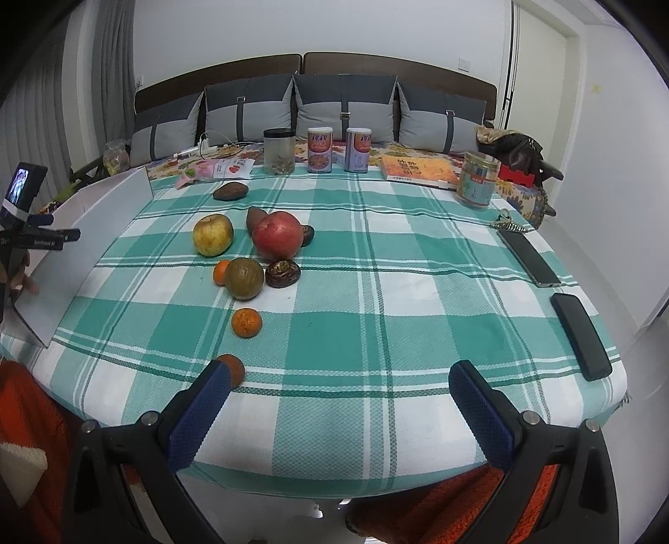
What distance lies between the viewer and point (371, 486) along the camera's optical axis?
16.7 centimetres

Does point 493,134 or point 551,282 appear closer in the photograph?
point 551,282

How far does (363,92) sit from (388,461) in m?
1.55

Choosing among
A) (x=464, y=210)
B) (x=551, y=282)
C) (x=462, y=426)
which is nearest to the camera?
(x=462, y=426)

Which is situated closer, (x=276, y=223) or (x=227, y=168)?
(x=276, y=223)

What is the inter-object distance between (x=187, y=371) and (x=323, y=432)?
148mm

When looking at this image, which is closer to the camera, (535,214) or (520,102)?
(535,214)

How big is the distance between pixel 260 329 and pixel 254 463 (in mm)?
136

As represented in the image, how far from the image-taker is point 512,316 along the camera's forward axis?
288mm

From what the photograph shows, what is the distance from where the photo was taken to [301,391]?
0.22 metres

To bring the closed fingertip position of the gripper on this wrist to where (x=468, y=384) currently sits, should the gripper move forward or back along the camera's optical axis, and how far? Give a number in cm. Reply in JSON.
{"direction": "back", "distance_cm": 4.2}

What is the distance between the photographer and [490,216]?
507 millimetres

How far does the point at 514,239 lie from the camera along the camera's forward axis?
42.4cm

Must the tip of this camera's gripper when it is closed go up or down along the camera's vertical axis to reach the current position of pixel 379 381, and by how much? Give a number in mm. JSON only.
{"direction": "down", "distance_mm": 51}

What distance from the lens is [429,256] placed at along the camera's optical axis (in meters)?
0.37

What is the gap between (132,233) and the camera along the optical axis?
16.18 inches

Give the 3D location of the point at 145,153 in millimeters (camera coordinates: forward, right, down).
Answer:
(1133, -1232, -857)

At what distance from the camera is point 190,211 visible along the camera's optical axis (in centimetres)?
46.7

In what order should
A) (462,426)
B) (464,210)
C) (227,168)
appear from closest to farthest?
(462,426)
(464,210)
(227,168)

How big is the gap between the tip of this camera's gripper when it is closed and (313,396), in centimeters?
10.7

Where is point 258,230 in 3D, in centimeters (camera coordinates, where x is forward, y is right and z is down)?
(32.1, -10.5, -7.5)

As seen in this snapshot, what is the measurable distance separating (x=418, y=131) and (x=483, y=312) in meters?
1.32

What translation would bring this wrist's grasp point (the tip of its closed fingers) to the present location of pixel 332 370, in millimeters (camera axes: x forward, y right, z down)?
(105, -6, 42)

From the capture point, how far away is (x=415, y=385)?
22.5 cm

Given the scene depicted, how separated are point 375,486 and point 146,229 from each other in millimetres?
578

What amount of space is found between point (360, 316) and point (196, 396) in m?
0.22

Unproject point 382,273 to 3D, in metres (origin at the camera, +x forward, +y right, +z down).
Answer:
(0.341, 0.059, -0.020)
